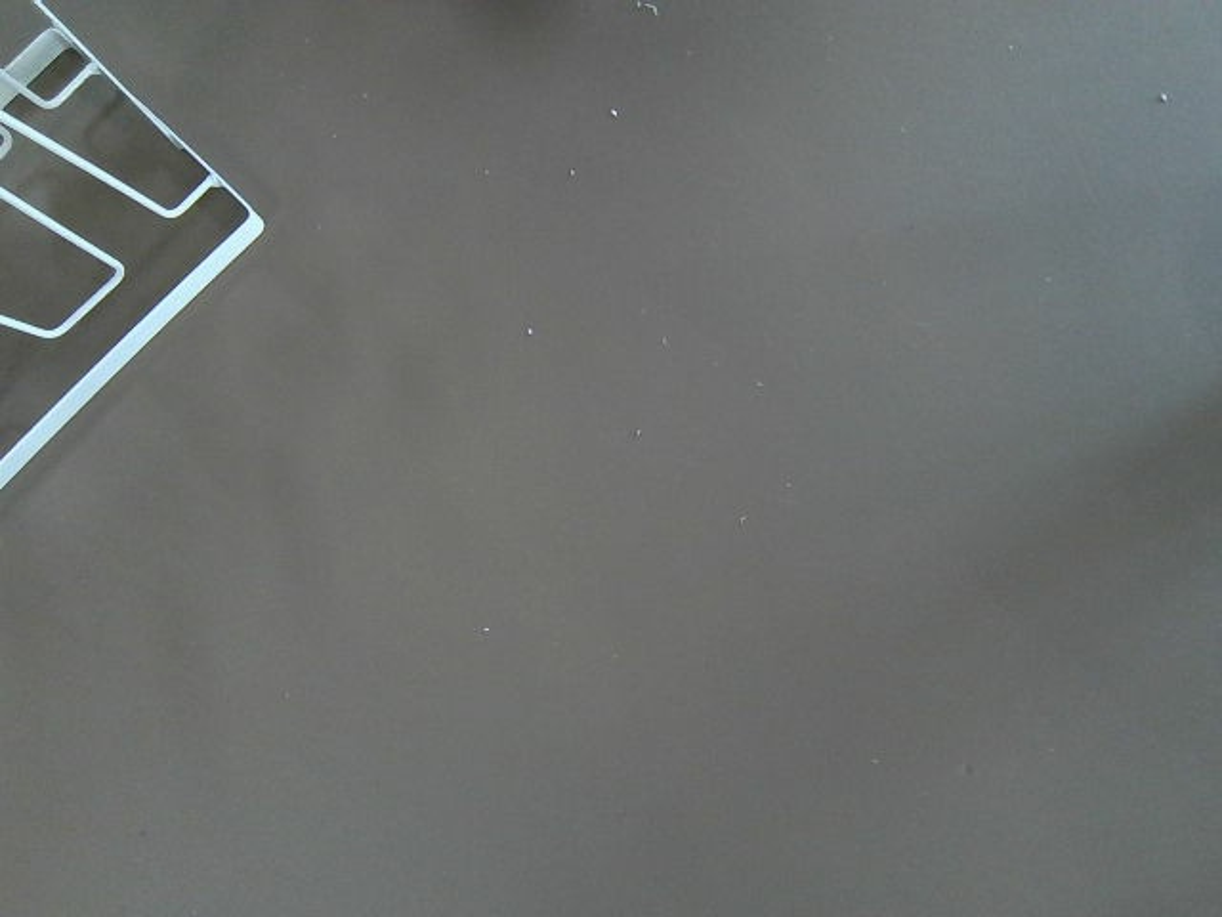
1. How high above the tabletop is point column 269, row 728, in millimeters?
0 millimetres
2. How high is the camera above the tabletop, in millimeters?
391 millimetres
